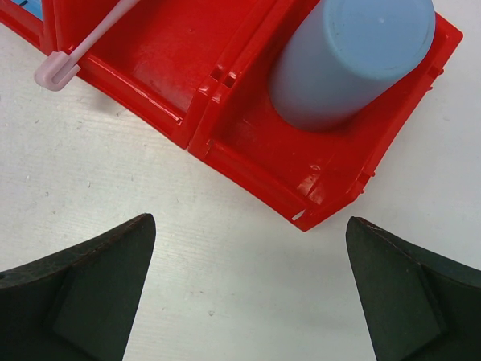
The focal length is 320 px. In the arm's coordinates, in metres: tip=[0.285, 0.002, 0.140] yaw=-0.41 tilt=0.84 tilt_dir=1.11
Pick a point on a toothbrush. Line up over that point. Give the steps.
Toothbrush: at (59, 67)
Where the gripper would land: (242, 199)
Error right in the picture ~ -0.131 m
Error up in the picture ~ 0.098 m
Picture right, in the arm's axes = (cos(yaw), sin(yaw)) = (cos(-0.41), sin(-0.41)) = (0.917, -0.399)
Picture up, in the arm's axes = (-sin(yaw), cos(yaw)) = (0.399, 0.917)
Move = error right * picture right + error up * picture up = -0.131 * (0.917, -0.399) + 0.098 * (0.399, 0.917) = (-0.081, 0.142) m
New position = tip + move = (0.285, 0.002) + (-0.081, 0.142) = (0.204, 0.144) m
Length of the move = sqrt((-0.081)**2 + 0.142**2) = 0.163 m
Lined up already (within 0.02 m)? 0.163 >= 0.02, so no
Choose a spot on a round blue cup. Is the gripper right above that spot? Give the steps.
Round blue cup: at (362, 40)
Where the gripper would land: (242, 199)
Error right in the picture ~ 0.058 m
Error up in the picture ~ 0.091 m
Picture right, in the arm's axes = (cos(yaw), sin(yaw)) = (cos(-0.41), sin(-0.41)) = (0.917, -0.399)
Picture up, in the arm's axes = (-sin(yaw), cos(yaw)) = (0.399, 0.917)
Move = error right * picture right + error up * picture up = 0.058 * (0.917, -0.399) + 0.091 * (0.399, 0.917) = (0.089, 0.060) m
New position = tip + move = (0.285, 0.002) + (0.089, 0.060) = (0.374, 0.062) m
Length of the move = sqrt(0.089**2 + 0.060**2) = 0.107 m
Lined up (within 0.02 m)? 0.107 >= 0.02, so no
